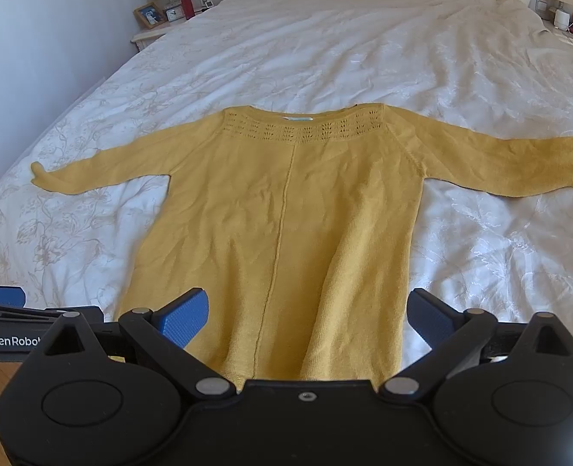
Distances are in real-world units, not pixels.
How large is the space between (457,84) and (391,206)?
0.41 meters

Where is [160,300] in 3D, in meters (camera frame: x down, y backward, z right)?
(0.083, -0.367, -0.155)

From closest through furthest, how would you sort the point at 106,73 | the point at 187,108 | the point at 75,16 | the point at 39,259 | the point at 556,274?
the point at 556,274, the point at 39,259, the point at 187,108, the point at 75,16, the point at 106,73

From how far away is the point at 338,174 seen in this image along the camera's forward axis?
45.7 cm

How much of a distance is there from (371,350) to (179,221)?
1.028 ft

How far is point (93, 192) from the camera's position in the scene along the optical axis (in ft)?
1.74

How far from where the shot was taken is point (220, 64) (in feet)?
2.55

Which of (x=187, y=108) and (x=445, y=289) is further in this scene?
(x=187, y=108)

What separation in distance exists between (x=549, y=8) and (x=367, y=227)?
1.98 metres

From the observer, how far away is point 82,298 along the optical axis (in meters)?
0.38

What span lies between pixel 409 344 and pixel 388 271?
3.49 inches

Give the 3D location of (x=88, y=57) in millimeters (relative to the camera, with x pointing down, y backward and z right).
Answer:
(-963, -1352, -1147)

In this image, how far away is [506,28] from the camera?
760 millimetres

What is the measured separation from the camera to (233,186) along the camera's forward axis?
47.8cm

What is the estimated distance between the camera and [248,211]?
1.452 ft

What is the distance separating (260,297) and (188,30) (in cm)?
109.9

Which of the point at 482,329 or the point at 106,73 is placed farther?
the point at 106,73

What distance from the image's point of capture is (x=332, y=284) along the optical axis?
33.3 centimetres

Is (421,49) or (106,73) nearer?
(421,49)

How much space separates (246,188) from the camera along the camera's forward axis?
472 mm

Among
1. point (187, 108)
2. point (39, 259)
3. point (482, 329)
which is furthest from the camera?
point (187, 108)

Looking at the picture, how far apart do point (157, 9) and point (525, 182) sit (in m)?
2.22

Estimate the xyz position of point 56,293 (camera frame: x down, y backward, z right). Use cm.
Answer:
(9.5, -39.2, -35.4)
